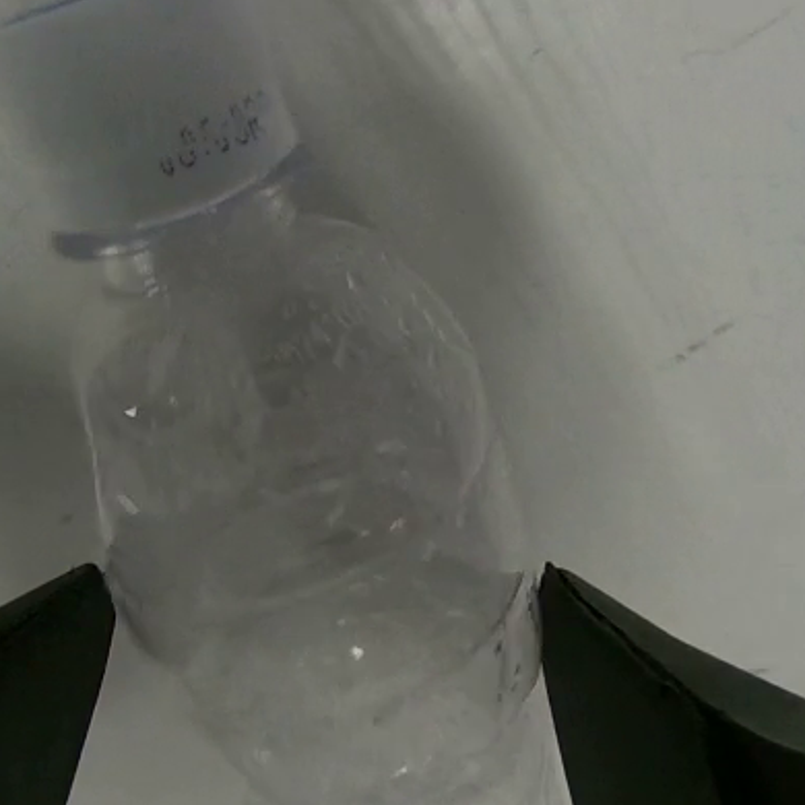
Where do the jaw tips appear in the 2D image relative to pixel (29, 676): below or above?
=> Above
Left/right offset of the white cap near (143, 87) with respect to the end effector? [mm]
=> Left by 26 millimeters
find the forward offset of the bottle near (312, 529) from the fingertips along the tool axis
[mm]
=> 8 millimeters
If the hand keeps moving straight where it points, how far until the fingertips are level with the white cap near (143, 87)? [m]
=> 0.042 meters
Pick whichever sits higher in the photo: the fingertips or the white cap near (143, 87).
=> The white cap near (143, 87)
